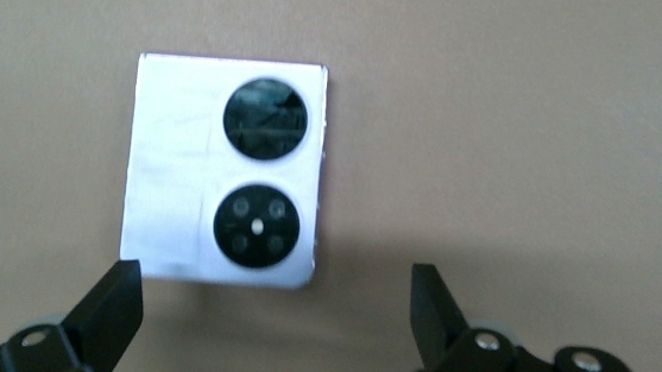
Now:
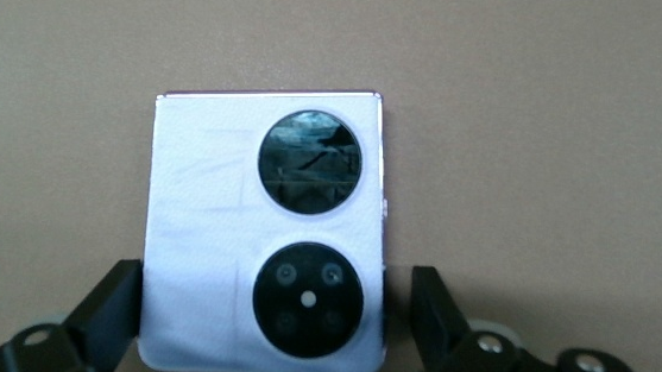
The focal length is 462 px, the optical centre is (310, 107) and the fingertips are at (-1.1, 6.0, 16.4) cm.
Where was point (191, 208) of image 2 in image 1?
[167, 151]
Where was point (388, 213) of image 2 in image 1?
[325, 162]
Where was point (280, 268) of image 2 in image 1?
[237, 201]
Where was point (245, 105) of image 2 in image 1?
[215, 70]
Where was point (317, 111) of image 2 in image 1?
[274, 79]
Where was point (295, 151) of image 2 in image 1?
[254, 110]
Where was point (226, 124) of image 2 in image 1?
[198, 85]
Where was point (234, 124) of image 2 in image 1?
[205, 85]
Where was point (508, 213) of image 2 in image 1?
[421, 166]
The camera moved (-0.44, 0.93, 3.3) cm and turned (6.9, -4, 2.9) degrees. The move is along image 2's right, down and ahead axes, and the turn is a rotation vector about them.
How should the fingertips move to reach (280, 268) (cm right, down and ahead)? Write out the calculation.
Match in image 1: (237, 201)
Lens distortion: small
Without the rotation = (237, 201) rotated by (-6.9, 4, -2.9) degrees = (274, 263)
Disparity in x = 274 - 280 = -6 px, too small to triangulate
Depth by eye ≈ 13.6 cm
Right of the camera = (x - centre x) * depth / focal length = (280 - 310) * 13.6 / 462 = -0.9 cm
Down from the camera = (y - centre y) * depth / focal length = (268 - 107) * 13.6 / 462 = 4.7 cm
Offset = (right, down, depth) - fingertips = (-0.9, 4.7, 13.6) - (-1.1, 6.0, 16.4) = (0.2, -1.3, -2.8) cm
Between the fingers? maybe
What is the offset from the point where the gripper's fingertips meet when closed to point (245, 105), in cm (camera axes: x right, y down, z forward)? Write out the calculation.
Match in image 1: (215, 70)
Lens distortion: small
Without the rotation = (215, 70) rotated by (-6.9, 4, -2.9) degrees = (248, 130)
Disparity in y = 130 - 105 = 25 px
Pixels from centre = 130 - 107 = 23 px
Depth = (focal length * move down - pixels from centre * move ahead) / disparity = (462 * 0.93 - 23 * 3.3) / 25 = (429.66 - 75.9) / 25 = 353.76 / 25 = 14.2 cm
Right of the camera = (x - centre x) * depth / focal length = (245 - 310) * 14.2 / 462 = -2.0 cm
Down from the camera = (y - centre y) * depth / focal length = (105 - 107) * 14.2 / 462 = -0.1 cm
Offset = (right, down, depth) - fingertips = (-2.0, -0.1, 14.2) - (-1.1, 6.0, 16.4) = (-0.9, -6.1, -2.2) cm
Between the fingers? no
